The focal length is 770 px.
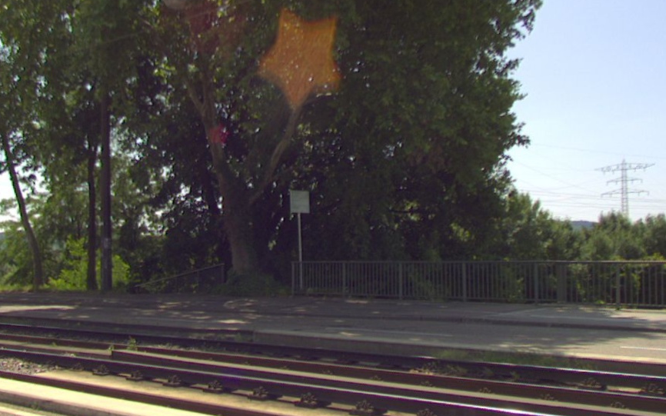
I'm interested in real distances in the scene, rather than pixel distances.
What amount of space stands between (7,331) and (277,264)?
19544mm

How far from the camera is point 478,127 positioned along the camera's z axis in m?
23.2

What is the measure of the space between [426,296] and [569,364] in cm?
1375

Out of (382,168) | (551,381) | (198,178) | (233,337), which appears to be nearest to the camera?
(551,381)

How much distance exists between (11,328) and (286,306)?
8.79m

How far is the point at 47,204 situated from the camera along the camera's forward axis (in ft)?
115

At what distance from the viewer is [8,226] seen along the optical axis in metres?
17.2

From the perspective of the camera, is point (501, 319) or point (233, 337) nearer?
point (233, 337)

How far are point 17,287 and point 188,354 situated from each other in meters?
7.39

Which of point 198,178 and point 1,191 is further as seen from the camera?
point 198,178

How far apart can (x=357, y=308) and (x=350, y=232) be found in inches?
225

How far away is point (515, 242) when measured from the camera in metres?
70.3

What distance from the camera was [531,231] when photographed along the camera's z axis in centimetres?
7202

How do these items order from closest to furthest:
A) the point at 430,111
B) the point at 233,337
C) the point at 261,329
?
the point at 233,337, the point at 261,329, the point at 430,111

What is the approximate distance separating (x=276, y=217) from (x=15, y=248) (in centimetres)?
1910

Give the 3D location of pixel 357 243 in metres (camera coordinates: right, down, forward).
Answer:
(0.96, 1.44, 32.06)

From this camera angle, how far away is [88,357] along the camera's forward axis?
11188 mm

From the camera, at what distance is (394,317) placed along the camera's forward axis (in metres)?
19.4

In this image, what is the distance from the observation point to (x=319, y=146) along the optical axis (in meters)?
29.5

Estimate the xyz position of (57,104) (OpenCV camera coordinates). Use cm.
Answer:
(-922, -340, 2482)

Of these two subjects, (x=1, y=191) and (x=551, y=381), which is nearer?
(x=551, y=381)

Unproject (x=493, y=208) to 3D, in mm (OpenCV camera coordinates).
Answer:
(6891, 49, 35166)

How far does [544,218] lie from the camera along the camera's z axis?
7635 cm
